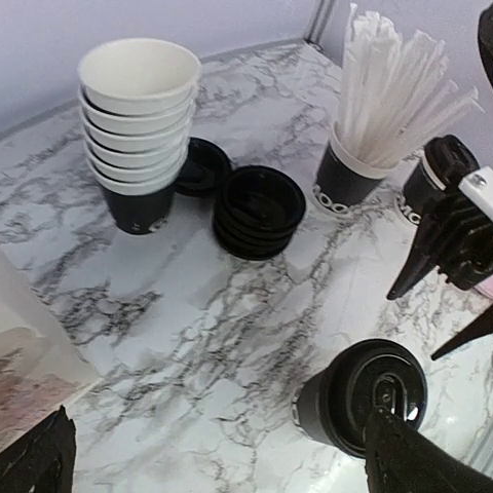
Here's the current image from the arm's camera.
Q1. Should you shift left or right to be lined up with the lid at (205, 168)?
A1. From what I can see, left.

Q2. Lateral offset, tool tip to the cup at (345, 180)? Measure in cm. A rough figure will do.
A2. 14 cm to the right to line up with the cup at (345, 180).

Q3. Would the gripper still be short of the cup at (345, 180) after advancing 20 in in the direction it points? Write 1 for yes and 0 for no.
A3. 0

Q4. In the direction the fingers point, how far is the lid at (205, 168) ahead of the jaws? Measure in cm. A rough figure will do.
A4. Around 37 cm forward.

